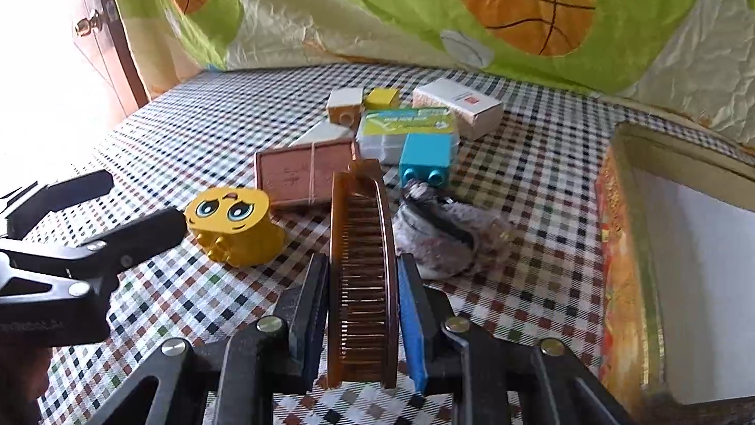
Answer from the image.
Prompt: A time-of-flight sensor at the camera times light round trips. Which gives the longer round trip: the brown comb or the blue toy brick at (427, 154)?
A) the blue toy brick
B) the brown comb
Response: A

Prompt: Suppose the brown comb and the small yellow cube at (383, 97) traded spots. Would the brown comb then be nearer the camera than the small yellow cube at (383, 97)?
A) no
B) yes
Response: A

